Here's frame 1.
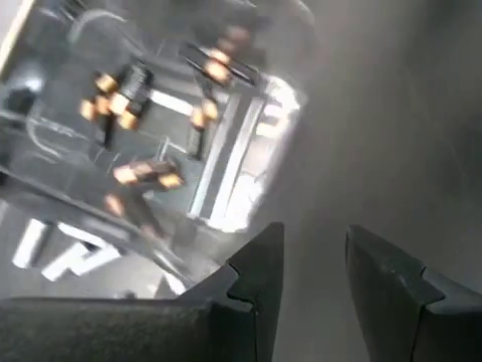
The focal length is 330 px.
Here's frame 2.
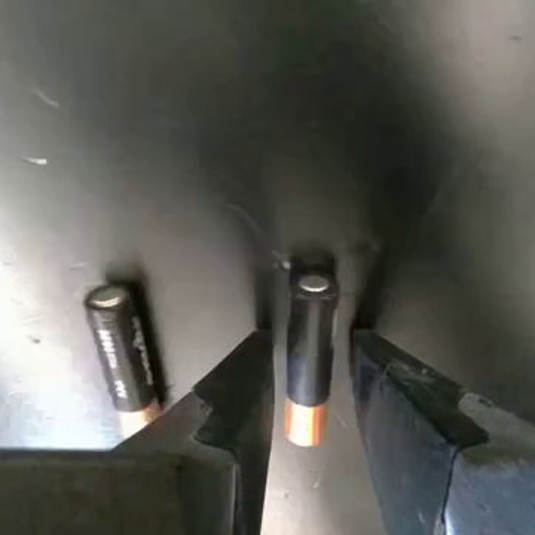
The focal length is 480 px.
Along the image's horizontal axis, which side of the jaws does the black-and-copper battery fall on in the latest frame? left
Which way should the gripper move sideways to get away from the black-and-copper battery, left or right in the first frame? right
